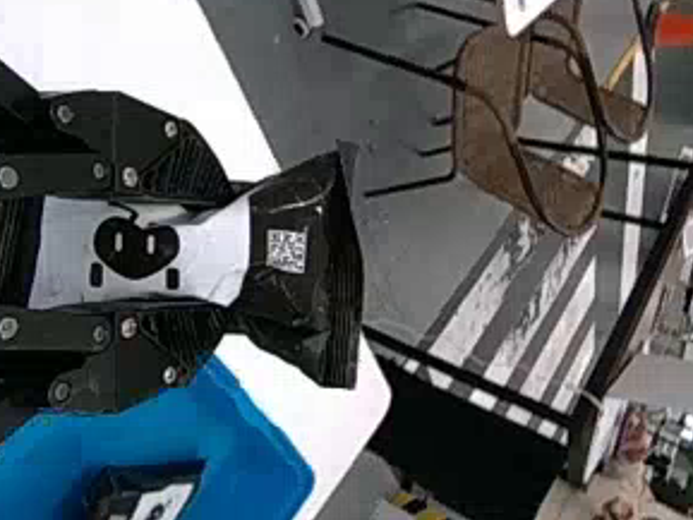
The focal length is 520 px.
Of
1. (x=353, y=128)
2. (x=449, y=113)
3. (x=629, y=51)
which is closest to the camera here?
(x=353, y=128)

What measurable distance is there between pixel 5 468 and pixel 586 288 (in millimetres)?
4650

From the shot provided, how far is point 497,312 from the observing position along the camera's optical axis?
119.65 inches

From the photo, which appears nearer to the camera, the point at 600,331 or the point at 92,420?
the point at 92,420

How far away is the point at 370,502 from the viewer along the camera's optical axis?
247.5cm

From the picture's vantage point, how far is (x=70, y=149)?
126 millimetres

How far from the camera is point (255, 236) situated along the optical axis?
163mm

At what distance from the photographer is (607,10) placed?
3387 millimetres

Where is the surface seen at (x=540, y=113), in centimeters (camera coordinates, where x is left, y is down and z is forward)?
(-112.4, -84.8, 288.4)

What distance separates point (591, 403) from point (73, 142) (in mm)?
1314

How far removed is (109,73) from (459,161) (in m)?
1.20

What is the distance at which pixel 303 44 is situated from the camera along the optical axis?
58.01 inches

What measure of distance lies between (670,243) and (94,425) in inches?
64.10

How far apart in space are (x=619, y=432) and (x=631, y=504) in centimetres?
22.7

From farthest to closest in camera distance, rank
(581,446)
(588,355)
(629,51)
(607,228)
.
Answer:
(588,355), (607,228), (629,51), (581,446)

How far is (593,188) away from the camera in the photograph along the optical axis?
155.9cm

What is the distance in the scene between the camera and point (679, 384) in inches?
46.54

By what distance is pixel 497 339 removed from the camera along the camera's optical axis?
3135 mm

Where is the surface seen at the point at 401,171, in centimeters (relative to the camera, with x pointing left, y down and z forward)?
(-21.4, -33.9, 196.4)

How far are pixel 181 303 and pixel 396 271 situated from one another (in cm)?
198.5

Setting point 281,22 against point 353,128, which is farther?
point 353,128

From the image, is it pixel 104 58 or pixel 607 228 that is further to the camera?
pixel 607 228

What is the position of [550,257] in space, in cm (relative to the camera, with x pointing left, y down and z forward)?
(-142.7, -1.7, 350.3)
